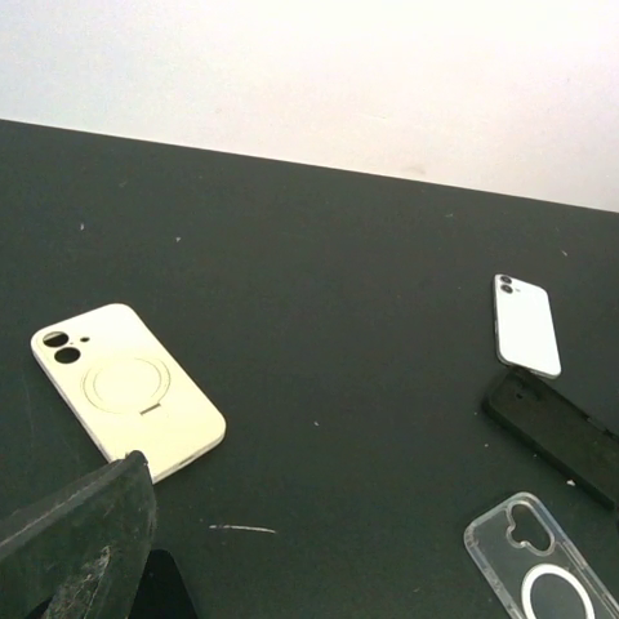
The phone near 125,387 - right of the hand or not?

No.

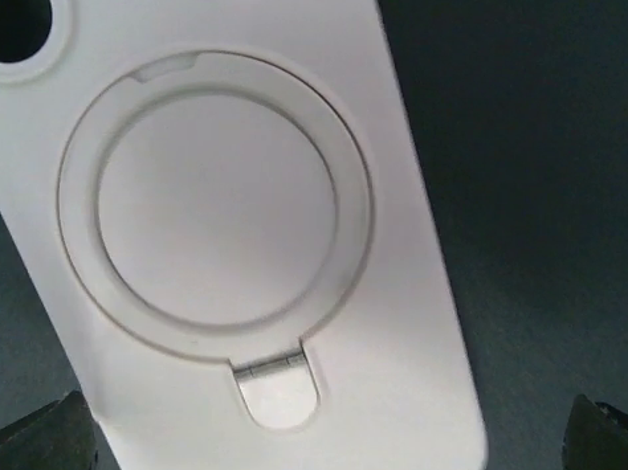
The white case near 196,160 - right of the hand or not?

No.

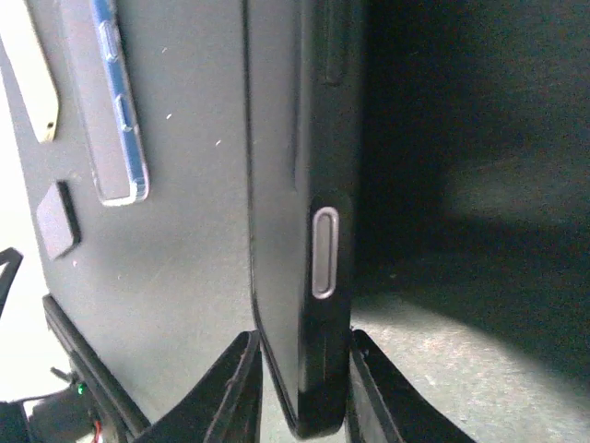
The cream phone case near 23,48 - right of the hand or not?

No.

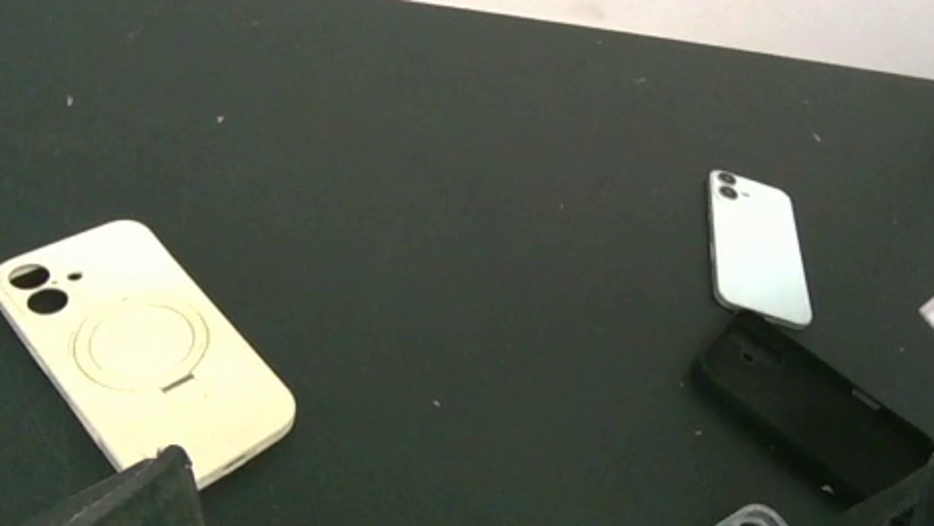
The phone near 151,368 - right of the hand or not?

No.

